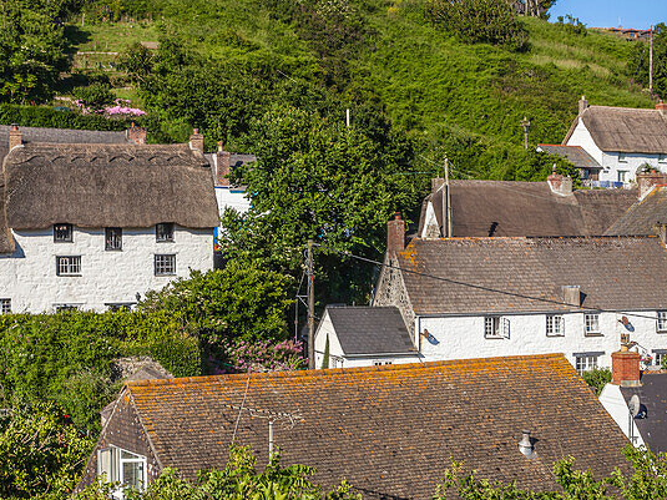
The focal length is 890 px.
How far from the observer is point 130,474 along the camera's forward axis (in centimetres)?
1653

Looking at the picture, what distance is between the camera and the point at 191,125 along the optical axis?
4930 centimetres

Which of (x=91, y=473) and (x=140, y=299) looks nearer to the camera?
(x=91, y=473)

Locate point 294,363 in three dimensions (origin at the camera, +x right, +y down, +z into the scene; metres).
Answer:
(-1.31, 3.87, 30.27)

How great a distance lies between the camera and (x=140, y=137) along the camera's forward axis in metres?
43.6

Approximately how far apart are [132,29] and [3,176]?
123 ft

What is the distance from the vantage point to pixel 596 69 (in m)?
72.5

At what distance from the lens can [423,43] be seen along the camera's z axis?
7126 cm

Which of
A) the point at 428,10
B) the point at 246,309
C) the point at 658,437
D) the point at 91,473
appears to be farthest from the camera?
the point at 428,10

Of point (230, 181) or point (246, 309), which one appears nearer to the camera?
point (246, 309)

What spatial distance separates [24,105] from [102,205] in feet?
69.9

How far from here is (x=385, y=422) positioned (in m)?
17.9

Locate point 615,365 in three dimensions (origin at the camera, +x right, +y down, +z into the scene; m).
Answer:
(7.11, 2.93, 22.35)

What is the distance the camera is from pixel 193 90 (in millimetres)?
50480

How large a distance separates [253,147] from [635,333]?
1617cm

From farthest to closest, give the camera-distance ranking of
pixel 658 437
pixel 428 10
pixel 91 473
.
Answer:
pixel 428 10
pixel 658 437
pixel 91 473

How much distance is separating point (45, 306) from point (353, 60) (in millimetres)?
40029

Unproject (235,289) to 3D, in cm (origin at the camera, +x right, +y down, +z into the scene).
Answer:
(-336, 137, 3042)

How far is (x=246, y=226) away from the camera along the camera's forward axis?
3330 centimetres

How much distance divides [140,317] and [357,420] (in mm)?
12477

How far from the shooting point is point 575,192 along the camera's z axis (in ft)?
148

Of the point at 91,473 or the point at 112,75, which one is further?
the point at 112,75

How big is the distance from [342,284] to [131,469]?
19.7 meters
